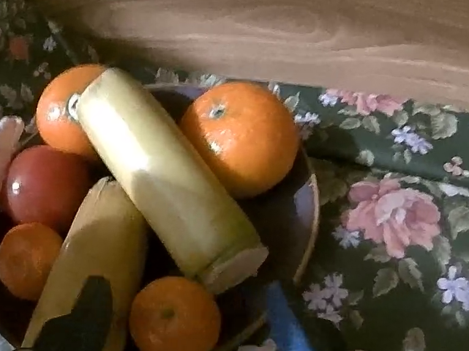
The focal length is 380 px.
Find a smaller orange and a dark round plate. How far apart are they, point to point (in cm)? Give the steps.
Smaller orange: pixel (176, 320), depth ≈ 12.6 cm
Dark round plate: pixel (285, 213), depth ≈ 18.2 cm
Gap across the image ≈ 6.2 cm
Depth gap = 18.2 − 12.6 = 5.6 cm
Distance = √(gap across the image² + depth gap²) = √(6.2² + 5.6²) = 8.4 cm
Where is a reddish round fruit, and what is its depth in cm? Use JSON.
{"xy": [46, 185], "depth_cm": 17.9}
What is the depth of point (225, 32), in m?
0.273
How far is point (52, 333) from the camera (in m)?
0.086
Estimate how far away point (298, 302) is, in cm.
10.2
